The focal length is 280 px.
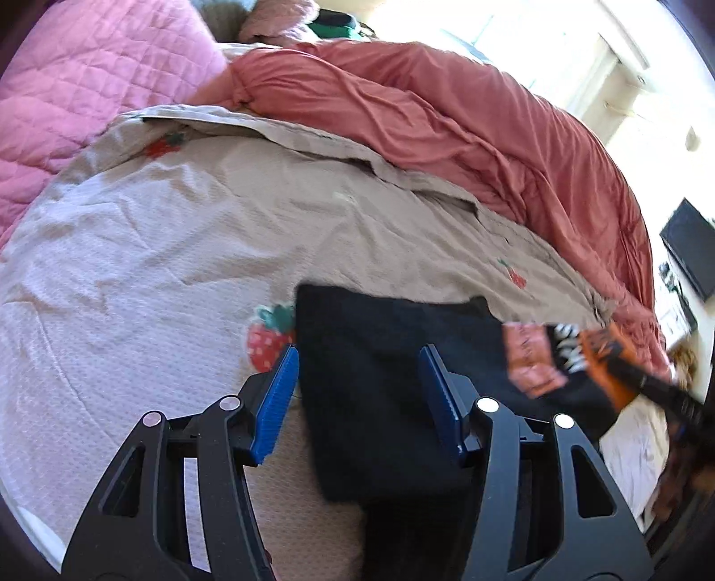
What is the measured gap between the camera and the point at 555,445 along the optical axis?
0.169 ft

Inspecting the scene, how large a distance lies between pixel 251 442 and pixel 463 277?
31.9 centimetres

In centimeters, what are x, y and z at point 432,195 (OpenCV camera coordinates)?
(13.6, -16.4, 46.5)

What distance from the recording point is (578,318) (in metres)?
0.479

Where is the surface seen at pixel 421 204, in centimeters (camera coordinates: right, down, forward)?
(10.8, -13.7, 43.9)

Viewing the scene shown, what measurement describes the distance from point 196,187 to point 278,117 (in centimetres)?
27.9

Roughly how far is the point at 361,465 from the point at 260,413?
0.083 metres

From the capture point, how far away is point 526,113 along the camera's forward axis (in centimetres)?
43.9

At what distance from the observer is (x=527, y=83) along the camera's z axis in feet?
7.506

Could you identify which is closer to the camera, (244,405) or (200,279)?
(244,405)

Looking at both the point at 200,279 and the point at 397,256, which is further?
the point at 397,256

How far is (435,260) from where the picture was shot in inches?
13.25

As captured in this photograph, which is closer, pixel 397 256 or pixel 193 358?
pixel 193 358

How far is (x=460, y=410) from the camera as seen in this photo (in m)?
0.075

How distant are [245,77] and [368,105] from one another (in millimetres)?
277

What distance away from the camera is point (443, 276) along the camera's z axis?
0.322 meters

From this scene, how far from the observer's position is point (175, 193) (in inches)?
8.78
